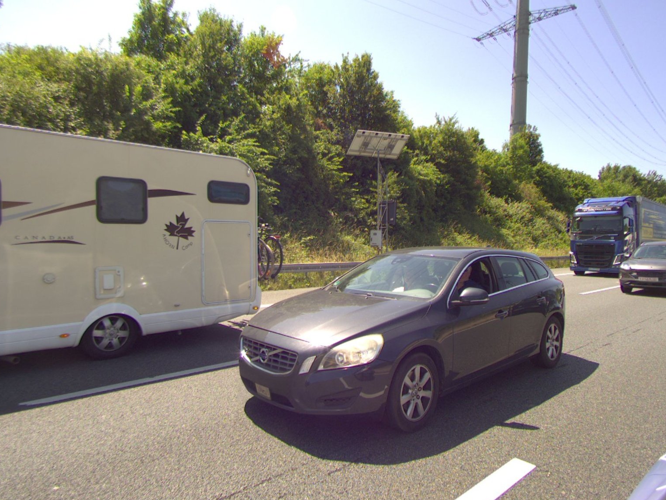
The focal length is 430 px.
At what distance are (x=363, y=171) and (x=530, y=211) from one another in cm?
2144

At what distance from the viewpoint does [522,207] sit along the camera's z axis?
4138 cm

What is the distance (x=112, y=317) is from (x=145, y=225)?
1.21 meters

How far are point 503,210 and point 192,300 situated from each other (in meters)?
37.8

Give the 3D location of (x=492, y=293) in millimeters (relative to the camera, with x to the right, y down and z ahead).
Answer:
(1666, 434, 4563)

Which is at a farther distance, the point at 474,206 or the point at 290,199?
the point at 474,206

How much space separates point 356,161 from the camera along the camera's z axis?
90.3 ft

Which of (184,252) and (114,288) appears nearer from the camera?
(114,288)

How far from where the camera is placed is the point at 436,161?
1457 inches

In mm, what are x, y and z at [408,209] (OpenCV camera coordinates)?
(4716, -2424, 27055)

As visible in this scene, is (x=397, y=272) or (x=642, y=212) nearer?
(x=397, y=272)

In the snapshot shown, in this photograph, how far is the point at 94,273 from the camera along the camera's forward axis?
5376 millimetres

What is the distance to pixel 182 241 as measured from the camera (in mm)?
6137

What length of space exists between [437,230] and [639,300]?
17917 mm

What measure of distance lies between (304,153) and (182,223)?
1624cm

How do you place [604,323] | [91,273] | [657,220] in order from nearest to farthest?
[91,273]
[604,323]
[657,220]

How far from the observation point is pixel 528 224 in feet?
130

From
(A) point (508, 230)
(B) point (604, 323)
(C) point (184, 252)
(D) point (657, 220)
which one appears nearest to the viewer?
(C) point (184, 252)

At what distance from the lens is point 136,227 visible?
225 inches

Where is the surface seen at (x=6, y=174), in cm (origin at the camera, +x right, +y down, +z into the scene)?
(-361, -80, 474)

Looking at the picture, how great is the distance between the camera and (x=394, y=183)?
24909mm

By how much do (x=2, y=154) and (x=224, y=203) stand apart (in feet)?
9.01

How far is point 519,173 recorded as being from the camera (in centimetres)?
5249
